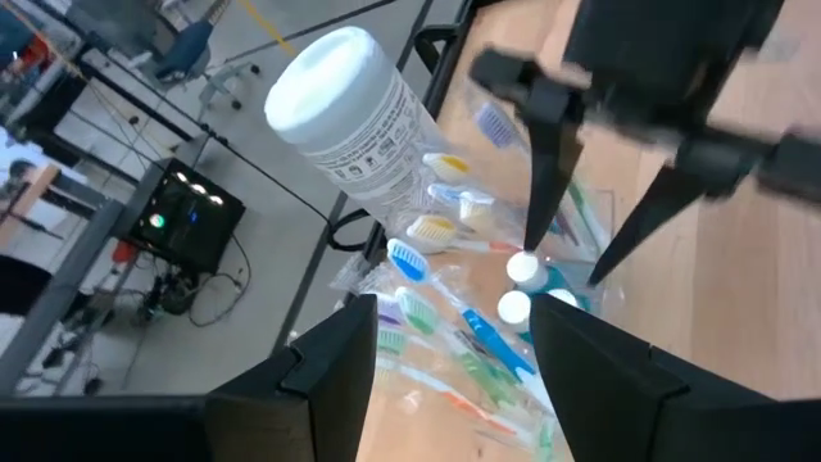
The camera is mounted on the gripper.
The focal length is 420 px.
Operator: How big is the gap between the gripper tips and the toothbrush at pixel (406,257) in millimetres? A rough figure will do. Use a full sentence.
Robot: Measured from the fingertips, the toothbrush at pixel (406,257) is 127 millimetres away.
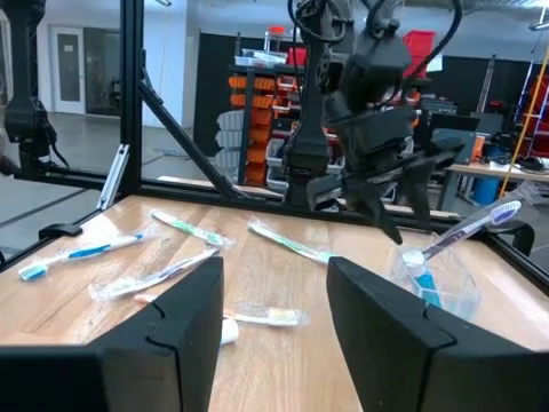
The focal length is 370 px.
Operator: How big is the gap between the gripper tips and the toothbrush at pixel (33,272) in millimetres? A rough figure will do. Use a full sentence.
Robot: Measured from the fingertips, the toothbrush at pixel (33,272) is 427 millimetres away.
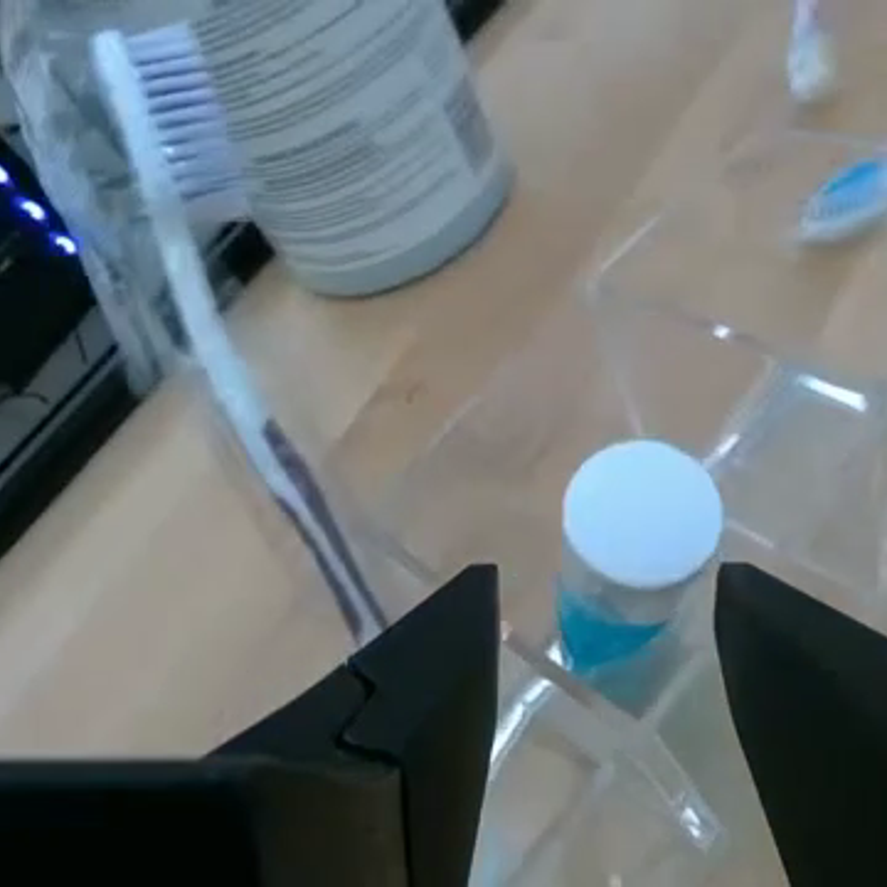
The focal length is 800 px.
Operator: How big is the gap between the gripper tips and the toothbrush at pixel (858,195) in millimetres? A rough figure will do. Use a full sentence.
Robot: Measured from the fingertips, the toothbrush at pixel (858,195) is 216 millimetres away.
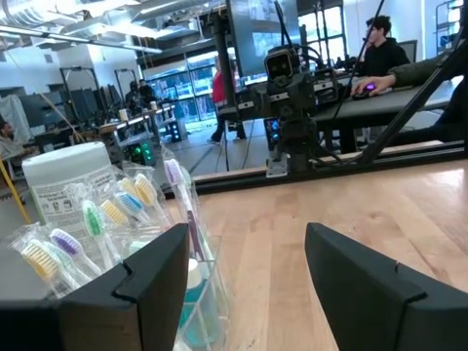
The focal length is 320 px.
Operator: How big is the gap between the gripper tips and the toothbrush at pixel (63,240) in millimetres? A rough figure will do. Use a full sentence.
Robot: Measured from the fingertips, the toothbrush at pixel (63,240) is 217 millimetres away.
